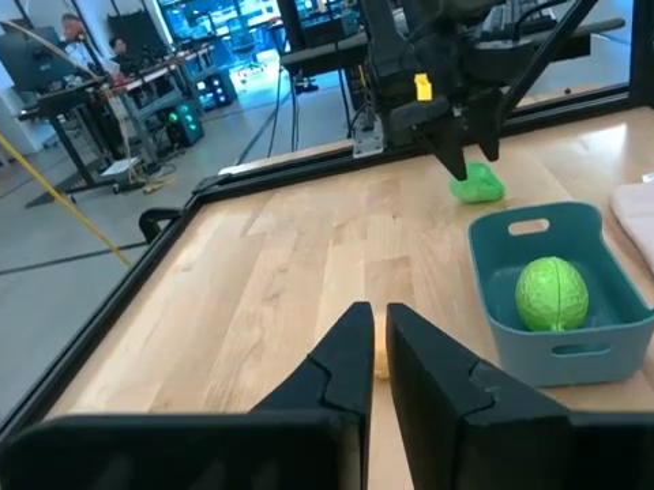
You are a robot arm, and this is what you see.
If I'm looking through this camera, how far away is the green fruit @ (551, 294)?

30.0 cm.

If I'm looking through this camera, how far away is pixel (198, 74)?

479.4 cm.

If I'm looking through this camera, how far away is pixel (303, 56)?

115.7 cm.

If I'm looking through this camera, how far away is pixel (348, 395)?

6.3 cm.

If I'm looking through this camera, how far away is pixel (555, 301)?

29.6 cm.

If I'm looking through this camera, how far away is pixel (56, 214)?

414.6 cm.

